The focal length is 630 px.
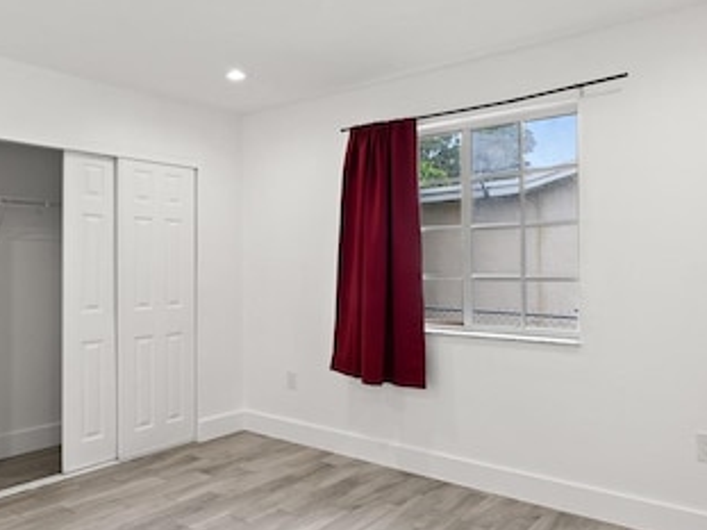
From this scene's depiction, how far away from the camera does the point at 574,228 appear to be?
3.64 metres

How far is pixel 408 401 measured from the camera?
4.10 metres

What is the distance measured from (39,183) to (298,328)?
2189 millimetres

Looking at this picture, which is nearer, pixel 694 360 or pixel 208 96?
pixel 694 360

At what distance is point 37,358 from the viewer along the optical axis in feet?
14.2

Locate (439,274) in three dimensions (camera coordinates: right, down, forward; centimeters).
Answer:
(52, 6, 416)

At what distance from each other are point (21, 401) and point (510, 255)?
3.48 meters

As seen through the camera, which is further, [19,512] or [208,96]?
[208,96]

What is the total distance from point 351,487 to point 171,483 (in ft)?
3.54

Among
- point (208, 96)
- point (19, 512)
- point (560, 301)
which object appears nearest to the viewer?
point (19, 512)

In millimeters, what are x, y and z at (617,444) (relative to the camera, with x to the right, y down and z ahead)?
(1306, 918, 3410)

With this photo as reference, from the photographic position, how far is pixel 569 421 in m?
3.54

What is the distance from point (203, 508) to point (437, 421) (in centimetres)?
153

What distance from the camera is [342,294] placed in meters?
4.27

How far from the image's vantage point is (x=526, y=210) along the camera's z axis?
3808 mm

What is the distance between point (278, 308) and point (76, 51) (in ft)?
7.52

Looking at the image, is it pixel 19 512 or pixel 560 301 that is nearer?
pixel 19 512

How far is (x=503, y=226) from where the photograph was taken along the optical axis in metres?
3.89

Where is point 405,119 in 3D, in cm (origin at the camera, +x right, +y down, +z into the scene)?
(30, -92, 406)

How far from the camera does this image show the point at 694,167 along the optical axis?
10.6ft

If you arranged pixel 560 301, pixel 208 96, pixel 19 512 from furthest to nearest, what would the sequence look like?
pixel 208 96
pixel 560 301
pixel 19 512

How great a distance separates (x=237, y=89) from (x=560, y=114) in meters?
2.04

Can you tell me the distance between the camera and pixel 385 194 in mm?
4074
